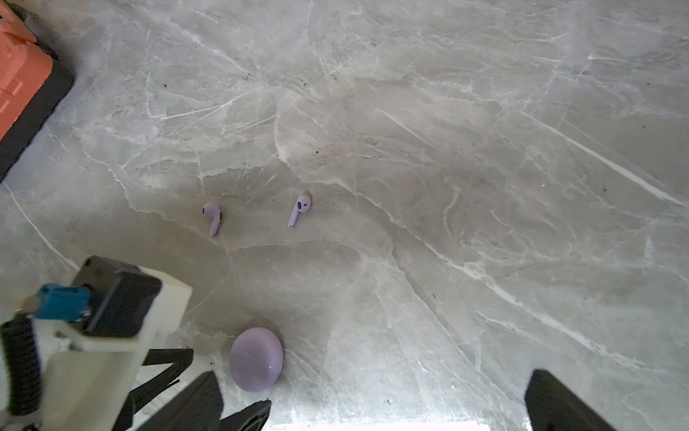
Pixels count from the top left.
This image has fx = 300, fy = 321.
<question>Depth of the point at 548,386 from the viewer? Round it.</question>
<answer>8 centimetres.</answer>
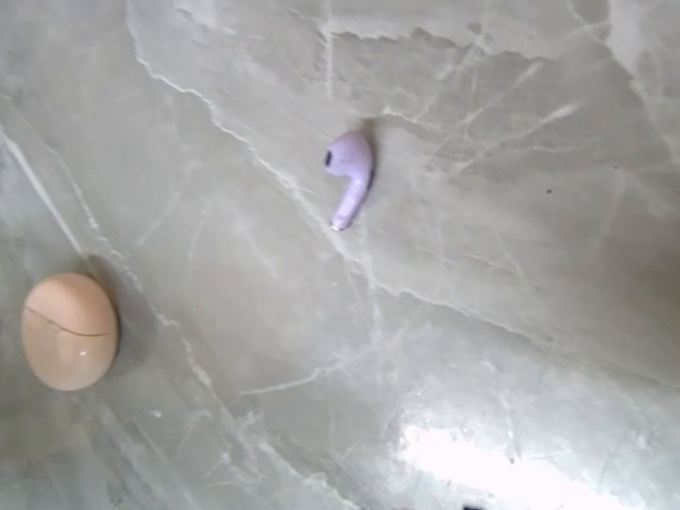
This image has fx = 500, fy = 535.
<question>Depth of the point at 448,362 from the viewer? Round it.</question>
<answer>17 centimetres.</answer>
